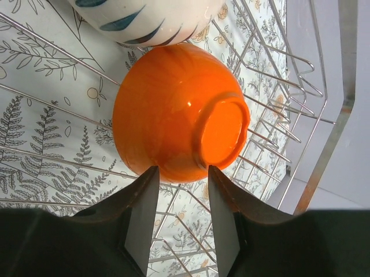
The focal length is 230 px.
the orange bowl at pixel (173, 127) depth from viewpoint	13.6 centimeters
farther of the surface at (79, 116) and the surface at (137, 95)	the surface at (79, 116)
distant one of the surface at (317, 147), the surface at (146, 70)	the surface at (317, 147)
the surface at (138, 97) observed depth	13.9 centimeters
